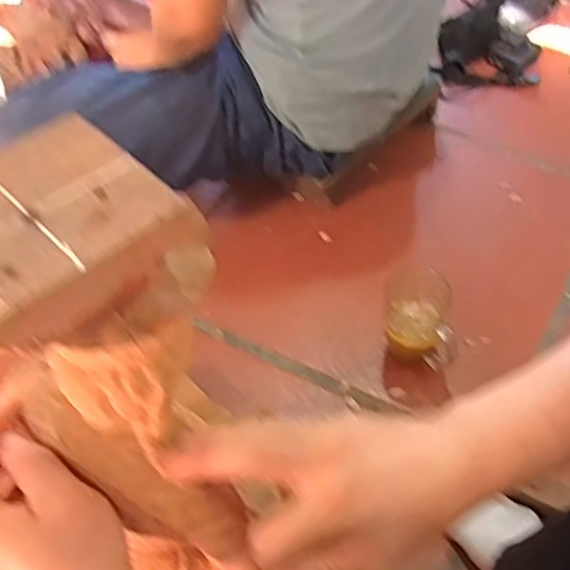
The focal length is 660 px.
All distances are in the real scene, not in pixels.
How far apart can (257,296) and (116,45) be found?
1.604 ft

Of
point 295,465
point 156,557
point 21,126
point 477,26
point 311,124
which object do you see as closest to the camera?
point 295,465

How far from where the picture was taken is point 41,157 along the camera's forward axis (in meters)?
0.297

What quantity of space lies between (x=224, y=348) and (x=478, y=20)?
777 mm

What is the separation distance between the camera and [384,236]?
932mm

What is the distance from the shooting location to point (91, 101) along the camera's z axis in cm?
78.3

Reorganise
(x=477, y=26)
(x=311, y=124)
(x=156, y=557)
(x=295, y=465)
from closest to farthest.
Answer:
1. (x=295, y=465)
2. (x=156, y=557)
3. (x=311, y=124)
4. (x=477, y=26)

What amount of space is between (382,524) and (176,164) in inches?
24.40

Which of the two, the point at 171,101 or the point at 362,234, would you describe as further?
the point at 362,234

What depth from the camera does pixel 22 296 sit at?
24.8 cm

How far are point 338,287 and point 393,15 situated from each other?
34.7 cm

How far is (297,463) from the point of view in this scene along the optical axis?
328 millimetres

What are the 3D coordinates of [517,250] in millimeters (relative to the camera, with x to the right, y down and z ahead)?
(336, -49, 920)

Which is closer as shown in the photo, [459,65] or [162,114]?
[162,114]

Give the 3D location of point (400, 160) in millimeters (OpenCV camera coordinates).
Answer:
(189, -199, 1054)

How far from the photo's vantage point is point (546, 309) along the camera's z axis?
865 mm

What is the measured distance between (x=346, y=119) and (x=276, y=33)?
0.437ft

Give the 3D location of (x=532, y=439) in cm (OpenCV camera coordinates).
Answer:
(12.6, 7.9, 32.0)

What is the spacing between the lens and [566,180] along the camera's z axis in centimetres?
99.7

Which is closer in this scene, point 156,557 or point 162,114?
point 156,557

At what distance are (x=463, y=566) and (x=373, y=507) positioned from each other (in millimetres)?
413

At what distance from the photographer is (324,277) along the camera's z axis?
36.03 inches

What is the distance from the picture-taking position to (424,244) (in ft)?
2.990
